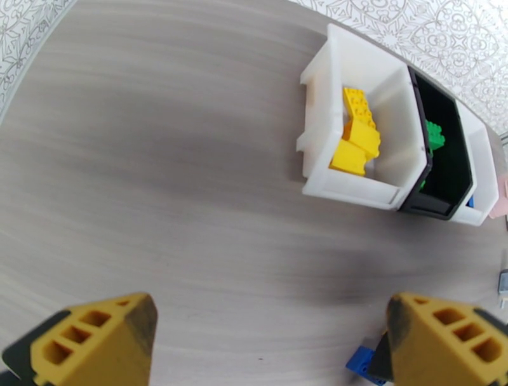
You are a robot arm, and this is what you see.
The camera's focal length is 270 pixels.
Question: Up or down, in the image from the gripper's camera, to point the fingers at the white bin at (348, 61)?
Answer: up

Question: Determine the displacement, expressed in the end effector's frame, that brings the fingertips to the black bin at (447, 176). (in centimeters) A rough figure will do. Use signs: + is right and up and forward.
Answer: +26, -5, +22

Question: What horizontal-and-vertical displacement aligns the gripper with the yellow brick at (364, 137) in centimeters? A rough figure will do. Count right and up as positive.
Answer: +11, +0

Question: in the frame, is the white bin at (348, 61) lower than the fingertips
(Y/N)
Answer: N

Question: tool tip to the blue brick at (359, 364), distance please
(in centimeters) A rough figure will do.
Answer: 22

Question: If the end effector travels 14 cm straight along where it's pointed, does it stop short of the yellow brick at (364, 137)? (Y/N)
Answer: Y

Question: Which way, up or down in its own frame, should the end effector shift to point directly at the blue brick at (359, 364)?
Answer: down

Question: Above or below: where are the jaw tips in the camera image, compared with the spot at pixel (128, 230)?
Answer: below

